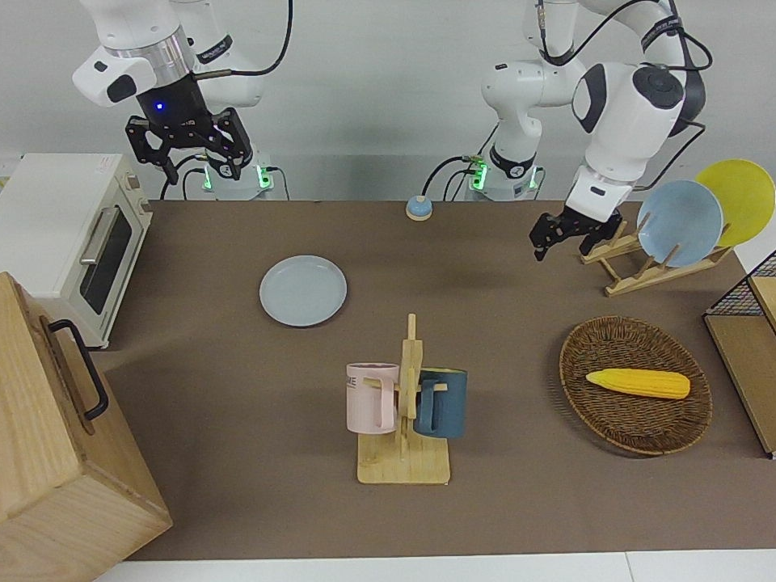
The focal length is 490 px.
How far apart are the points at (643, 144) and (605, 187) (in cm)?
7.8
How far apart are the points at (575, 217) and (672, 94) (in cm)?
22.2
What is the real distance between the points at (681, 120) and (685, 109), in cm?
1.6
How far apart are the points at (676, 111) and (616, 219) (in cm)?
23.3
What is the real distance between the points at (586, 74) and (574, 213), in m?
0.21
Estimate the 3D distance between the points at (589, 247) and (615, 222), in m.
0.07
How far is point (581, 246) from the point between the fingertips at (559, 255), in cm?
4.5
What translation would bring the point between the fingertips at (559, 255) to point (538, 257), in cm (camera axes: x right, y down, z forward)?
-4.6, 0.6, -2.2
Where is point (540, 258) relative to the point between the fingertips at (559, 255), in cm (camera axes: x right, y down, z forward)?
-4.4, 0.8, -2.5
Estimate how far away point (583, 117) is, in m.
0.73
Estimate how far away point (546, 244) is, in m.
0.86
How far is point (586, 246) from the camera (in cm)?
90.6
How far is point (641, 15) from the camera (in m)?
0.78
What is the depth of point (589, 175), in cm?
73.5
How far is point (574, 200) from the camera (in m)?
0.73
